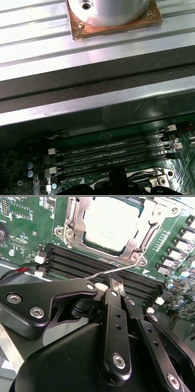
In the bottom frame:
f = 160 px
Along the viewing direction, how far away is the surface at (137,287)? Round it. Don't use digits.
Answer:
Eight inches
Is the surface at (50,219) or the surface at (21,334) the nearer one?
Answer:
The surface at (21,334)
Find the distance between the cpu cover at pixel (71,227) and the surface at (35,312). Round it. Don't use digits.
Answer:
Four inches
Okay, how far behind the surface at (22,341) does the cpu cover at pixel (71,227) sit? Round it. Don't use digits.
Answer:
Three inches
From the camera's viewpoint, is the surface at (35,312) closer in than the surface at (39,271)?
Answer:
Yes
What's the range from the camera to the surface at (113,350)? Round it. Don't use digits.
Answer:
Three inches
